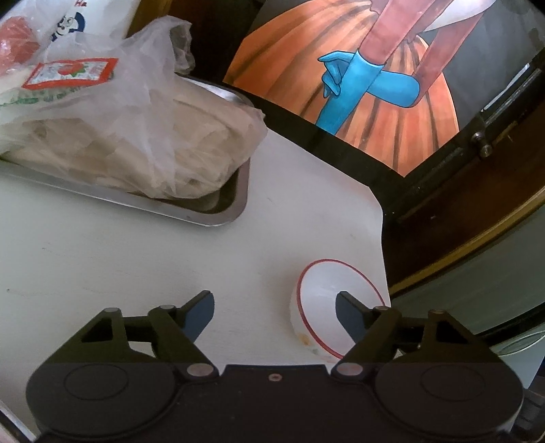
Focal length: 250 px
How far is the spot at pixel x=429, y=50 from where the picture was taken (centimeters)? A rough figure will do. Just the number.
38
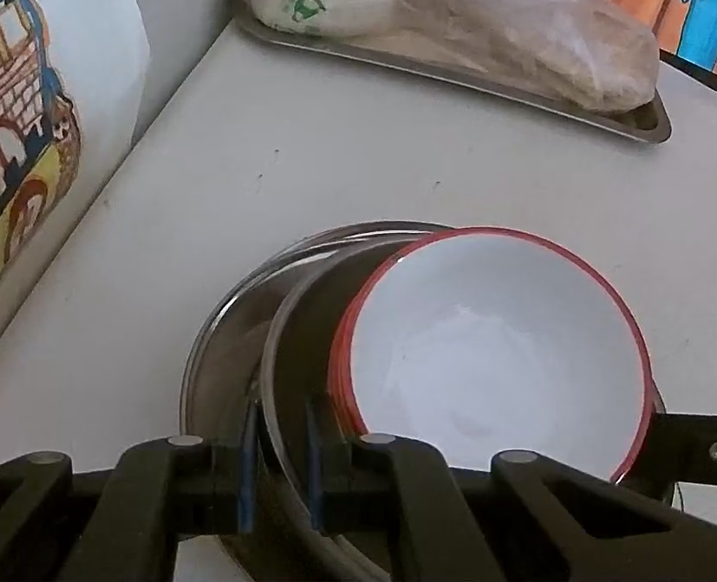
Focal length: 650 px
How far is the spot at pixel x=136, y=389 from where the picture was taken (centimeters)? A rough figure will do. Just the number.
22
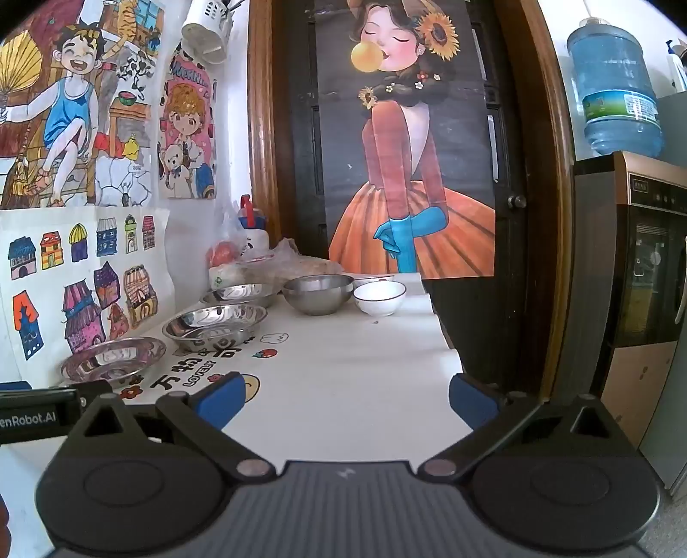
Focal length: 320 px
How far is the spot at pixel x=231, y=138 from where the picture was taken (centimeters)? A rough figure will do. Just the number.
81
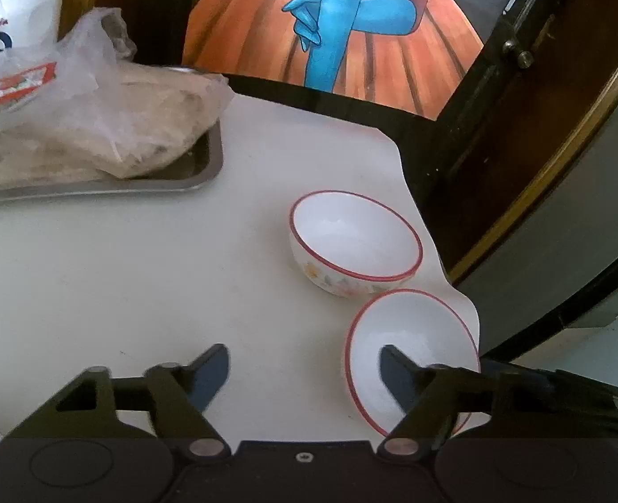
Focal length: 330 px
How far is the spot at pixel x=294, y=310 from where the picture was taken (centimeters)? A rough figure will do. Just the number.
20
